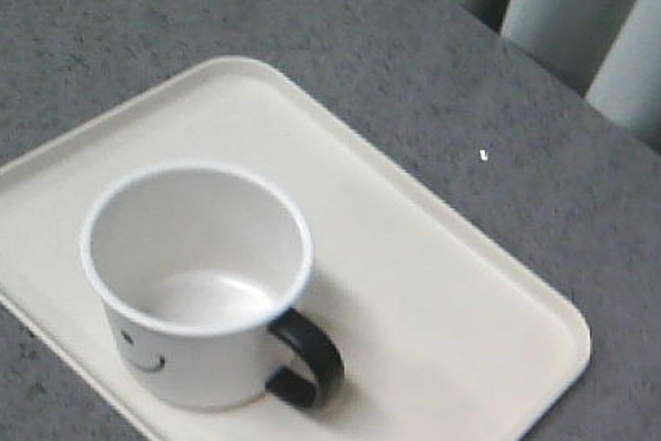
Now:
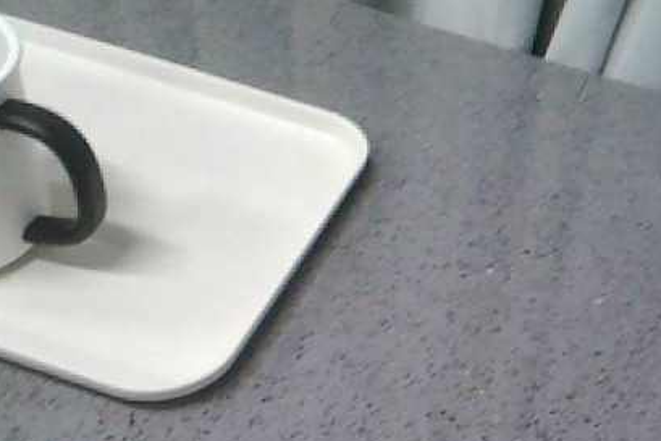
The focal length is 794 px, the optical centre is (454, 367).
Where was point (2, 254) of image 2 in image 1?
[248, 393]
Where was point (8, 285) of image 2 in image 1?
[245, 417]
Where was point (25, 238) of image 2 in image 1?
[270, 384]
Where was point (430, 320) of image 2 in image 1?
out of view
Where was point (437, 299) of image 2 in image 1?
out of view
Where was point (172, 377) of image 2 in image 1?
out of view
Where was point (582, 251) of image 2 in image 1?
out of view
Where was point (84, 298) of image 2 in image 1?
out of view
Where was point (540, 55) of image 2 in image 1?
out of view
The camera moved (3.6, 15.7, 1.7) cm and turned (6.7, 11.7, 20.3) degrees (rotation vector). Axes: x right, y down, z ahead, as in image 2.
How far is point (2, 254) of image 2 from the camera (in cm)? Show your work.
Same point in image 1: (248, 393)
Lens distortion: small
Without the rotation = (248, 393) rotated by (-6.7, -11.7, -20.3) degrees = (103, 598)
Disparity in y = 598 - 254 = 344 px
Pixels from centre = 598 - 367 = 231 px
Depth = (focal length * move down - pixels from centre * move ahead) / disparity = (794 * 15.7 - 231 * 1.7) / 344 = (12465.8 - 392.7) / 344 = 12073.1 / 344 = 35.1 cm
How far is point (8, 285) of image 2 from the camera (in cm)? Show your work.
Same point in image 1: (245, 417)
Lens distortion: small
Without the rotation = (245, 417) rotated by (-6.7, -11.7, -20.3) degrees = (108, 624)
Disparity in y = 624 - 285 = 339 px
Pixels from centre = 624 - 367 = 257 px
Depth = (focal length * move down - pixels from centre * move ahead) / disparity = (794 * 15.7 - 257 * 1.7) / 339 = (12465.8 - 436.9) / 339 = 12028.9 / 339 = 35.5 cm
